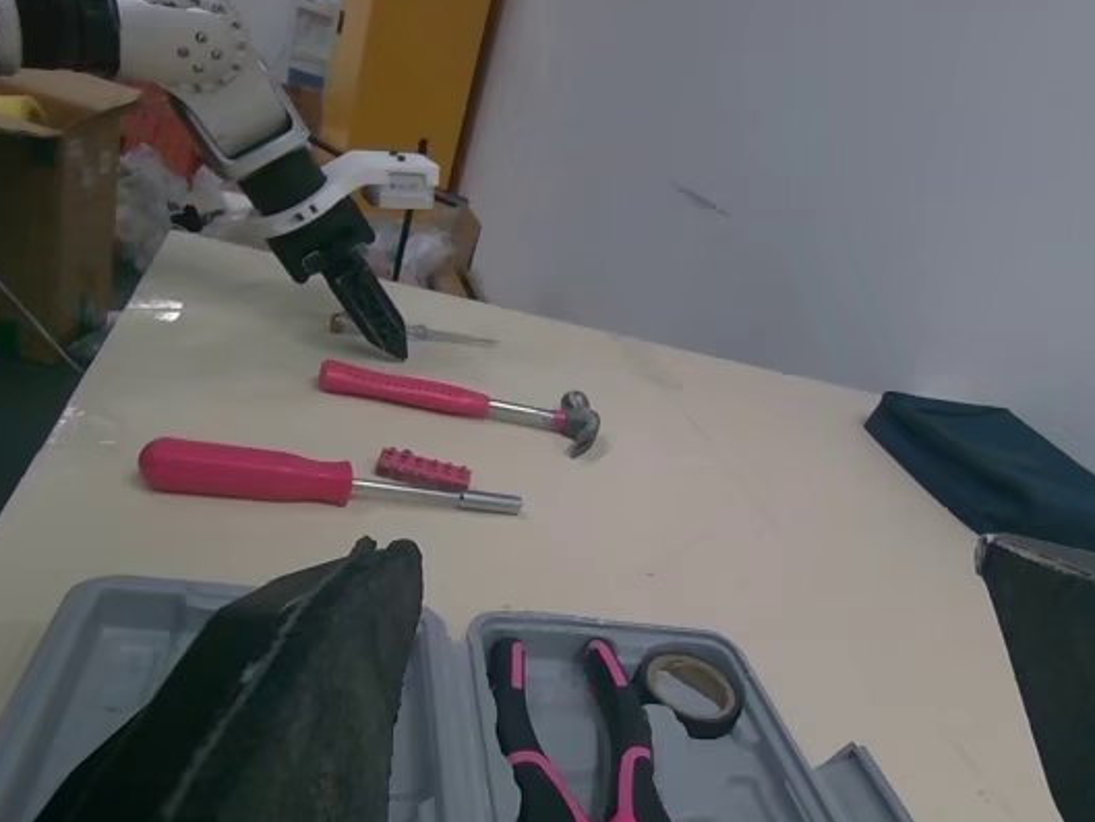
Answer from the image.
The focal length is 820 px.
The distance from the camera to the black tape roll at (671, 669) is 33.5 centimeters.
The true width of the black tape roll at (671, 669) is 4.4 centimeters.
